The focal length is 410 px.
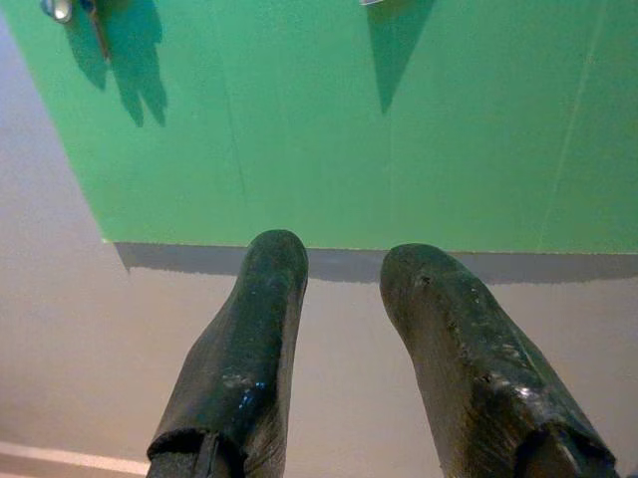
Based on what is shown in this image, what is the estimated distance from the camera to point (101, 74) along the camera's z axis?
0.293 metres

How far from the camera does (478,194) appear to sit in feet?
0.984

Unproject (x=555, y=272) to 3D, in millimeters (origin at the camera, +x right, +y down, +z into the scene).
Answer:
(200, 33, 339)

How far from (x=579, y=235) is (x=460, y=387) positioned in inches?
11.94

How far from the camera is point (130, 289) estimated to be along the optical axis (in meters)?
0.436

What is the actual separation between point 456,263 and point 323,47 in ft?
0.719

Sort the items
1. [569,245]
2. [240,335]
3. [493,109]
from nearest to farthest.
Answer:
[240,335]
[493,109]
[569,245]

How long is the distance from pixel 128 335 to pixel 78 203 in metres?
0.185

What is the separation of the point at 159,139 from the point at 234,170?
6.2 cm

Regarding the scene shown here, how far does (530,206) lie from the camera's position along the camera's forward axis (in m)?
0.299

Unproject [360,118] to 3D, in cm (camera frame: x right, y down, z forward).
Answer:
(2.9, -8.0, 28.1)

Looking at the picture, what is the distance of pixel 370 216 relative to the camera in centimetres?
32.4

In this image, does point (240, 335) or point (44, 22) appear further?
point (44, 22)

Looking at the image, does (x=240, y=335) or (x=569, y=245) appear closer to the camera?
(x=240, y=335)

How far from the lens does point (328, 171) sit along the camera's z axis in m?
0.307

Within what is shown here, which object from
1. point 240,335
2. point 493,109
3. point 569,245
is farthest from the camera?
point 569,245

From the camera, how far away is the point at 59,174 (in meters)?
0.360

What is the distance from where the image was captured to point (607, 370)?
39.7cm

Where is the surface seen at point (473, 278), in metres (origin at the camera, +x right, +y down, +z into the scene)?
(0.029, 0.008, 0.076)

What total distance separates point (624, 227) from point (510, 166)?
0.336 ft

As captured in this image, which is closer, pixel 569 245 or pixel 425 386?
pixel 425 386

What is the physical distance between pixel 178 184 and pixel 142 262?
4.65 inches

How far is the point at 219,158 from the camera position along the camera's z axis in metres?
0.315
